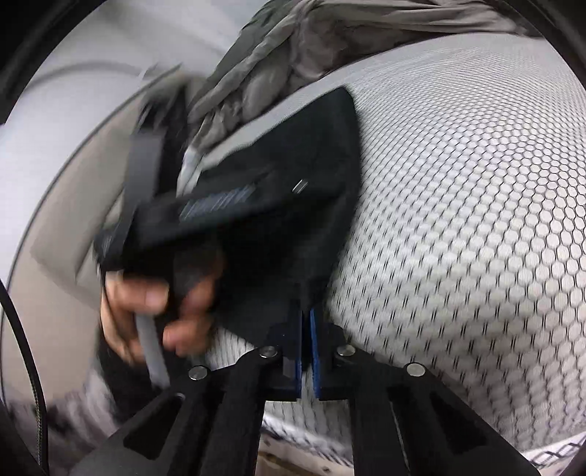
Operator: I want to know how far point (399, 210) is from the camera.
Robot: Somewhere near 13.3 centimeters.
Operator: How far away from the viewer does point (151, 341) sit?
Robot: Looks like 11.3 centimeters.
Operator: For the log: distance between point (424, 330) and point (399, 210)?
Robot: Approximately 7.6 centimeters.
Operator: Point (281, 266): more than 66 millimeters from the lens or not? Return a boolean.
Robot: true
